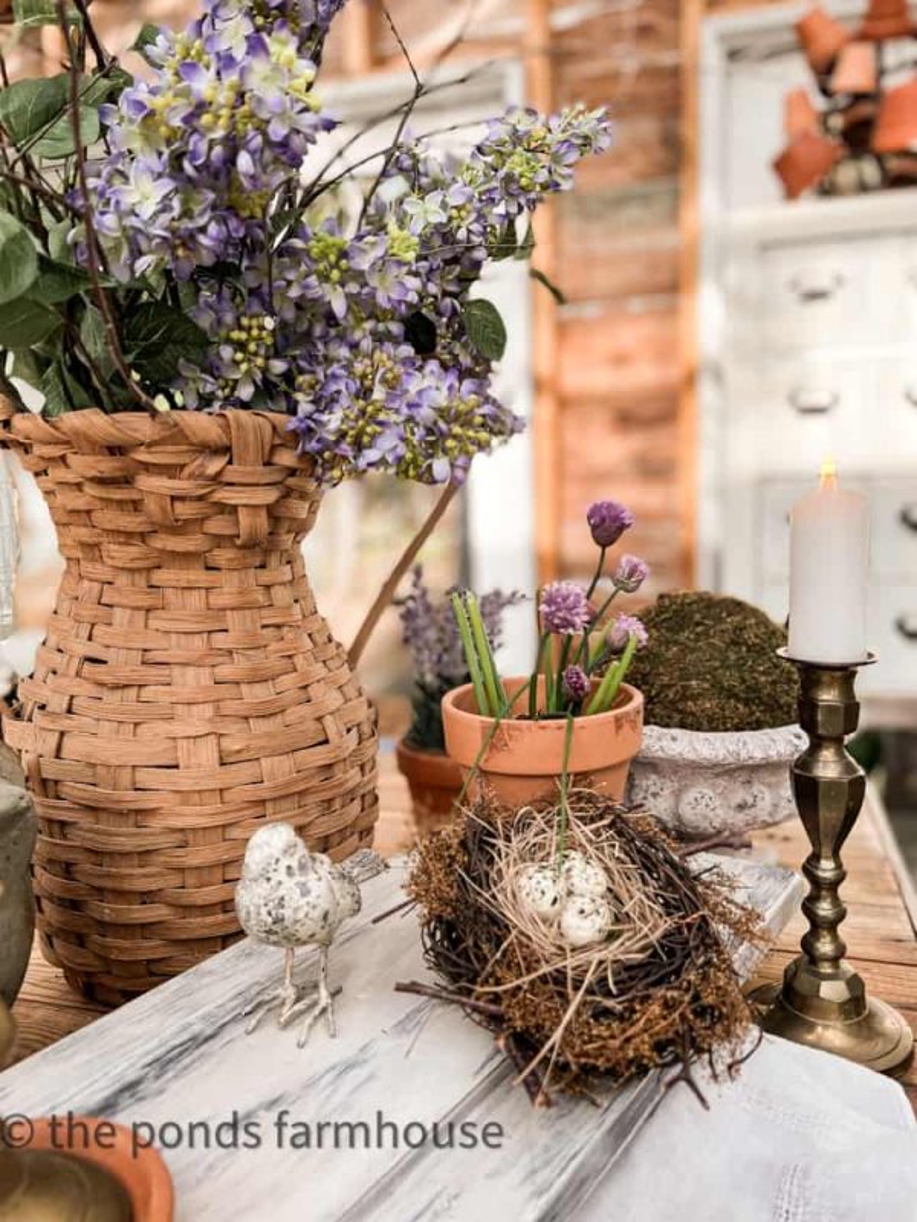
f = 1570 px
* **width of the white flameless candle:** 4.7 cm
* **the bird figurine at (298, 914) width across:** 6.6 cm
* **est. length of the terracotta pot at (543, 746):** 12.4 cm
* **longest extent of the white flameless candle:** 12.1 cm
* **the moss ball est. width:** 11.8 cm
